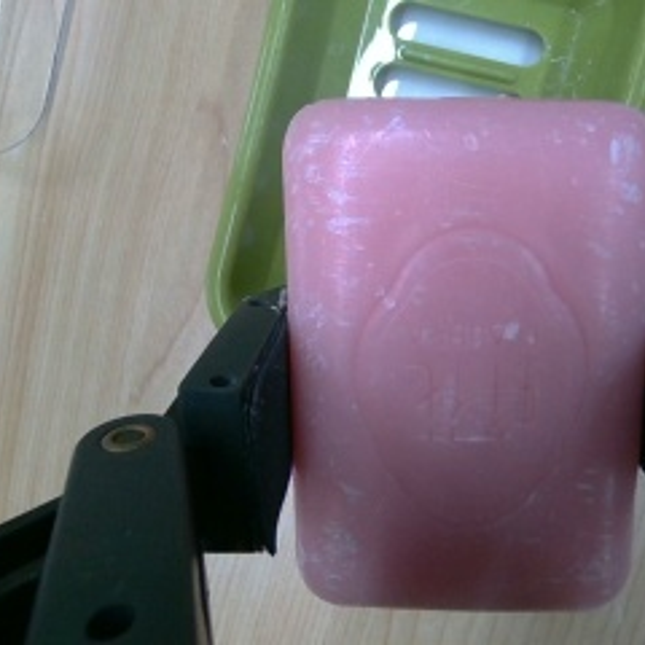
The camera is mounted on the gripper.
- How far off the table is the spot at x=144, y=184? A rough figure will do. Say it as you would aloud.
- zero centimetres
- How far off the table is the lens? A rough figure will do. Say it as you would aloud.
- seventeen centimetres
